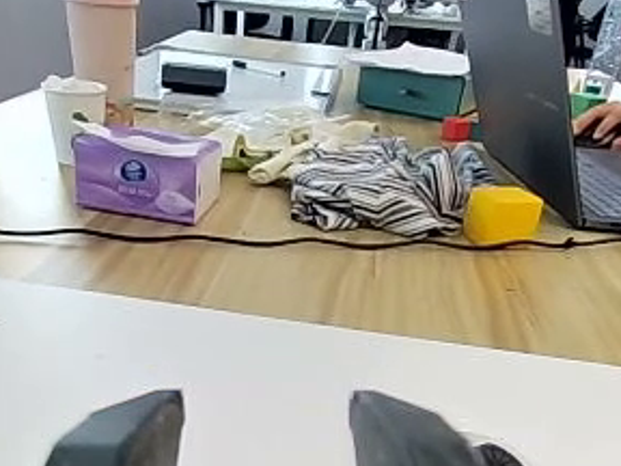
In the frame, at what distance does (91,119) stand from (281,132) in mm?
234

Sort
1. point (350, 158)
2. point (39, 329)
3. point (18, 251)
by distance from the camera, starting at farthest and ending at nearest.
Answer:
point (350, 158) > point (18, 251) > point (39, 329)

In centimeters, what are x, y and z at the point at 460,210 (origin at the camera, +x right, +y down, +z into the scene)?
(14.7, -1.9, 67.6)

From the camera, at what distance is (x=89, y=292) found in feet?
1.421

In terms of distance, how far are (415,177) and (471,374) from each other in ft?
1.027

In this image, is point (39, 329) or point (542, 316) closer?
point (39, 329)

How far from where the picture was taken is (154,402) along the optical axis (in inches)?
3.34

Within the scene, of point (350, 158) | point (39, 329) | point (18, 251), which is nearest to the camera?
point (39, 329)

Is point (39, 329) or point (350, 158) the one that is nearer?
point (39, 329)

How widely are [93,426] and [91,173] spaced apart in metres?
0.564

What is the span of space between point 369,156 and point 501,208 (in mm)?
144

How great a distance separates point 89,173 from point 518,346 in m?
0.400

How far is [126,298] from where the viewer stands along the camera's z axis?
1.409ft

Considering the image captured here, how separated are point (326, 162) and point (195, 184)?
0.160 meters

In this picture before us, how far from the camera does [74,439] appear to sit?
0.073 m

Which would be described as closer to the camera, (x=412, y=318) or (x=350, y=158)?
(x=412, y=318)

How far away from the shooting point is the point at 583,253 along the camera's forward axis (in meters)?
0.640

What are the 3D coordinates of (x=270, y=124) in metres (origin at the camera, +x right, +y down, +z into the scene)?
(-0.052, -0.134, 0.860)

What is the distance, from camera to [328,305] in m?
0.486

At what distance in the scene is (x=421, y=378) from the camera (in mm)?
385

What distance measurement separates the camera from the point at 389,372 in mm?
387

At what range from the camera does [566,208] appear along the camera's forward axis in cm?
71.1

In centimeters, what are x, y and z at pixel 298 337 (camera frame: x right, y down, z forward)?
(-0.7, 6.7, 41.3)
